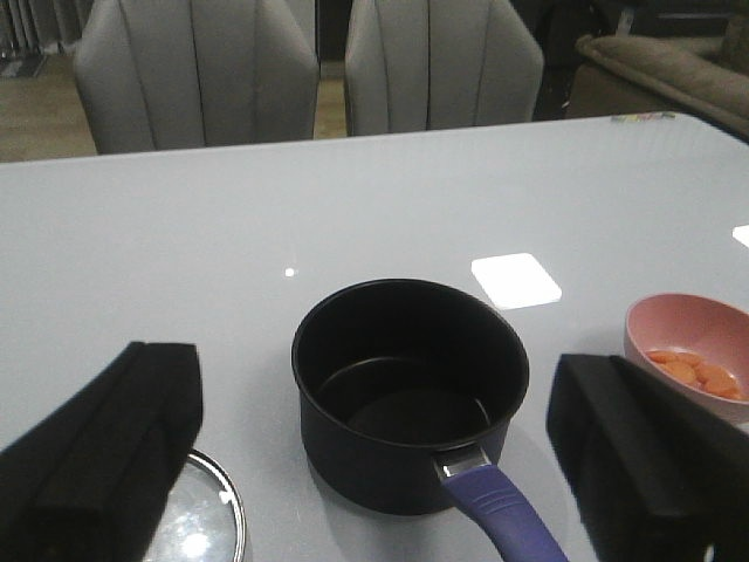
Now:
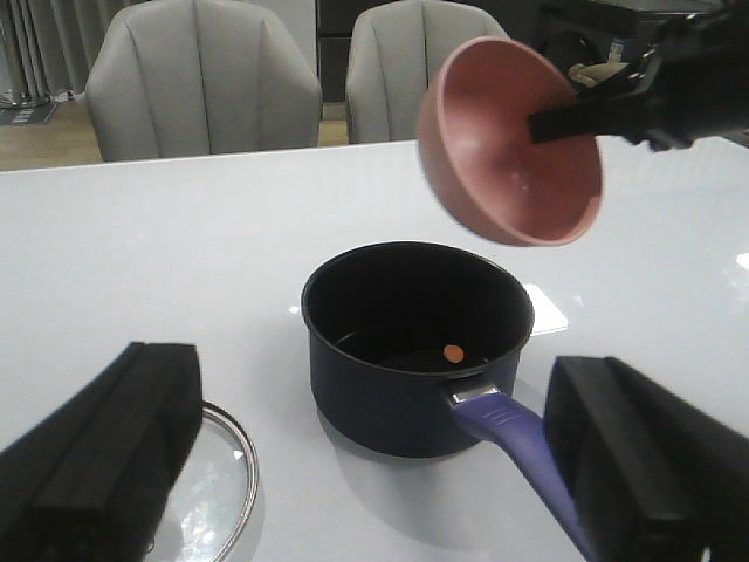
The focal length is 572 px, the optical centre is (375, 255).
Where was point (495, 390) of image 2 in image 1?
[487, 462]
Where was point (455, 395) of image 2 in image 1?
[446, 466]
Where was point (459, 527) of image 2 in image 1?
out of view
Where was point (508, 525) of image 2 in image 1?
out of view
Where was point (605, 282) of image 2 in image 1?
[602, 308]
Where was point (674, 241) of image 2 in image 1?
[674, 259]
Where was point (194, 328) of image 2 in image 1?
hidden
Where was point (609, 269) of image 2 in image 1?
[606, 292]
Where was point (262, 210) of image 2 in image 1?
[255, 215]
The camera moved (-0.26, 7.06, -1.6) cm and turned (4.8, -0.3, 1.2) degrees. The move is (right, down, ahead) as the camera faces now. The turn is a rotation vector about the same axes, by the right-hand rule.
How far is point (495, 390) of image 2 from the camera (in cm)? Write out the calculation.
In image 1: (487, 462)
Lens distortion: small
Corrected for the turn = (487, 462) rotated by (-4.8, 0.3, -1.2) degrees = (499, 516)
Parallax in y = 516 - 390 = 126 px
Pixels from centre = 516 - 255 = 261 px
Depth = (focal length × move down - pixels from centre × move ahead) / parallax = (572 × 7.06 - 261 × (-1.6)) / 126 = (4038.32 - (-417.6)) / 126 = 4455.92 / 126 = 35.4 cm
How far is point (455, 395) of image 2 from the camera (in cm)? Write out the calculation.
In image 1: (446, 466)
Lens distortion: small
Corrected for the turn = (446, 466) rotated by (-4.8, 0.3, -1.2) degrees = (457, 521)
Parallax in y = 521 - 395 = 126 px
Pixels from centre = 521 - 255 = 266 px
Depth = (focal length × move down - pixels from centre × move ahead) / parallax = (572 × 7.06 - 266 × (-1.6)) / 126 = (4038.32 - (-425.6)) / 126 = 4463.92 / 126 = 35.4 cm
